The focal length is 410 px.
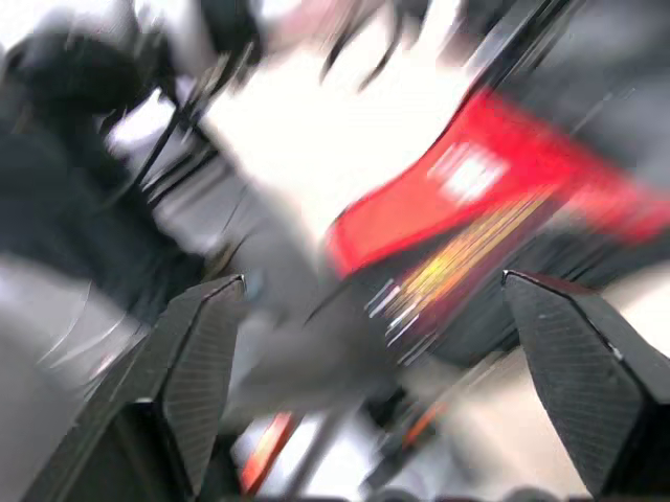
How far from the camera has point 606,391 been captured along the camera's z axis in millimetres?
66

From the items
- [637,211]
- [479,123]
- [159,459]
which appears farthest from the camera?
[479,123]

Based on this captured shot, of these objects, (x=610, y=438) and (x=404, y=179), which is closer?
(x=610, y=438)

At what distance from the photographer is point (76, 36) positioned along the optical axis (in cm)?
25.9

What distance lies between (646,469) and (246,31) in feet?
1.027

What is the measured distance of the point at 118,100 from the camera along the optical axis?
0.297m

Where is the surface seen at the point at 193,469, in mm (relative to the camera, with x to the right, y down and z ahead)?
(-23, 37, 69)

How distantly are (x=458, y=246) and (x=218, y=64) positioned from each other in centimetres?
22.1

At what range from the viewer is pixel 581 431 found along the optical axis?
73mm

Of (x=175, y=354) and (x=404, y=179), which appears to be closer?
(x=175, y=354)

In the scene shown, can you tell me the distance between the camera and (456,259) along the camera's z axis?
8.55 inches

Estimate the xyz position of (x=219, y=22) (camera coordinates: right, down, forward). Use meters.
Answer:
(-0.074, -0.156, 0.279)

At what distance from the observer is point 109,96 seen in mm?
290

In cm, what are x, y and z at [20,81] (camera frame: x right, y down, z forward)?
(-19.6, -10.8, 26.0)

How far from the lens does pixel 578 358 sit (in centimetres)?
7.4

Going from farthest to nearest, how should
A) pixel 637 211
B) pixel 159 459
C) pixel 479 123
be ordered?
pixel 479 123 → pixel 637 211 → pixel 159 459

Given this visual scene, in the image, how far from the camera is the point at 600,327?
0.070 m

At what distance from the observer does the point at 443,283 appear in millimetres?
214

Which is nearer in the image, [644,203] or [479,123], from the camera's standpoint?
[644,203]

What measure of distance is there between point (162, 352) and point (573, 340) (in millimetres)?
72

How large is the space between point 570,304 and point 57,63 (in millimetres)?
315

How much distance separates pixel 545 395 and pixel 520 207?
149 mm

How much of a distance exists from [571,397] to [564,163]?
179 mm
